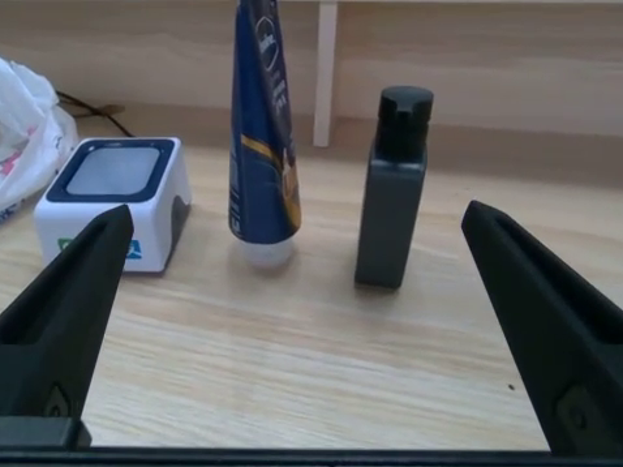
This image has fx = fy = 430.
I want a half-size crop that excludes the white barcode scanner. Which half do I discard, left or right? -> left
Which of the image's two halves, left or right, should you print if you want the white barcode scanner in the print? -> left
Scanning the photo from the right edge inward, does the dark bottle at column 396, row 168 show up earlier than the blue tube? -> yes
